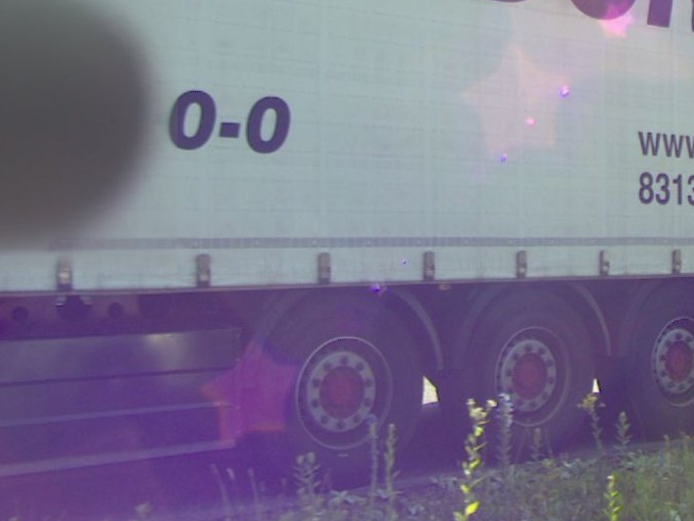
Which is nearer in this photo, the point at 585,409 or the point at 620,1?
the point at 620,1

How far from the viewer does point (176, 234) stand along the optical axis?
197 inches

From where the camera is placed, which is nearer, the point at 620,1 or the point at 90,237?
the point at 90,237

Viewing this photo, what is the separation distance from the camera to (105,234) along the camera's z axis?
4823mm

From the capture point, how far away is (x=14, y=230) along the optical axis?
183 inches

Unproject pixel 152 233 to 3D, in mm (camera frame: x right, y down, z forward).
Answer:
(-920, -130, 4929)

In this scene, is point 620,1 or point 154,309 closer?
point 620,1

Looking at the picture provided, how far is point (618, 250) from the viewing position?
6395 millimetres

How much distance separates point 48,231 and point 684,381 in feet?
14.4

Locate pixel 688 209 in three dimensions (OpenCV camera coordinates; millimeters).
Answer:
(2337, -330, 6678)

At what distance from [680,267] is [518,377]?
156cm

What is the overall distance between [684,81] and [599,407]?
2.30 m

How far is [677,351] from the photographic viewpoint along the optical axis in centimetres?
680

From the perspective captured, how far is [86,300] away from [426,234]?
240 cm

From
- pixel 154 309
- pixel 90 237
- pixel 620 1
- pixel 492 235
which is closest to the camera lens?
pixel 90 237

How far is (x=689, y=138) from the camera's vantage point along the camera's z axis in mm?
6594

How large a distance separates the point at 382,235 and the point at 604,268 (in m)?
1.71

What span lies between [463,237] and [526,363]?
2.91 feet

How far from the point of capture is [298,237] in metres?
5.32

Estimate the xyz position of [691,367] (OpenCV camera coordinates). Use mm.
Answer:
(2401, 714, 6831)

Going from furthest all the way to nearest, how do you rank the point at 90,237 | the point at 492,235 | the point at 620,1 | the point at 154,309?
the point at 154,309 → the point at 620,1 → the point at 492,235 → the point at 90,237

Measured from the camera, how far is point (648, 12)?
642cm

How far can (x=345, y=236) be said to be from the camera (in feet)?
17.8
